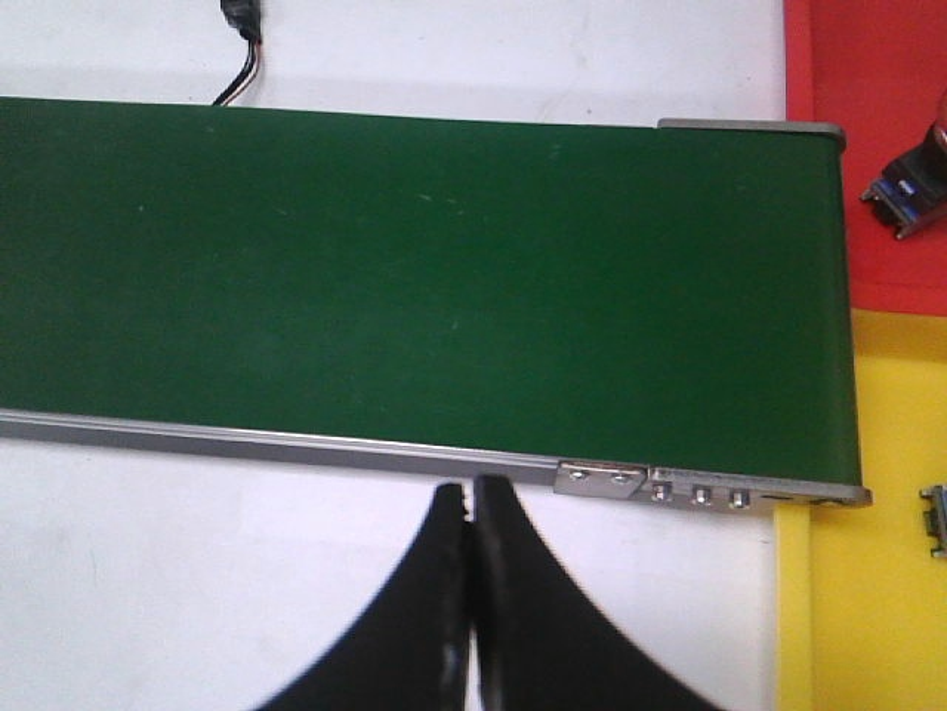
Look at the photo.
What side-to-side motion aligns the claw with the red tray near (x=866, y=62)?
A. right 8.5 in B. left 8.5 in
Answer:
A
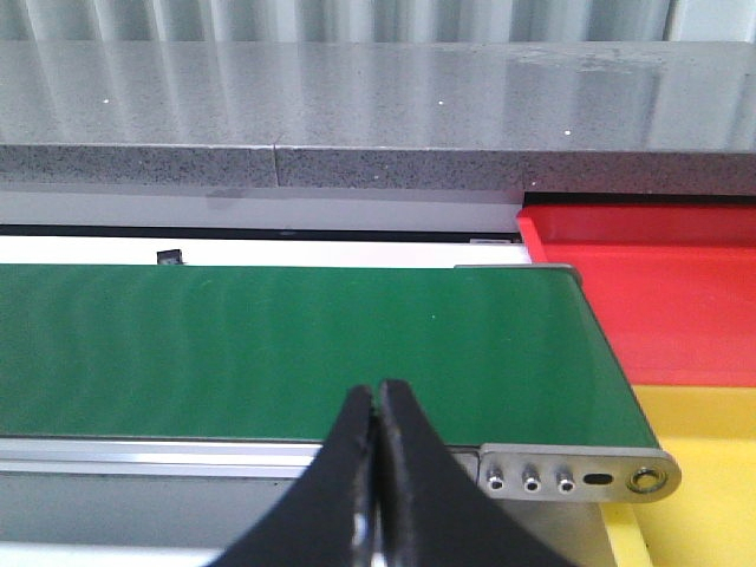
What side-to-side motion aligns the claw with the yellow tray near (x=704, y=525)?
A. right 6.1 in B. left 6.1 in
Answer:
A
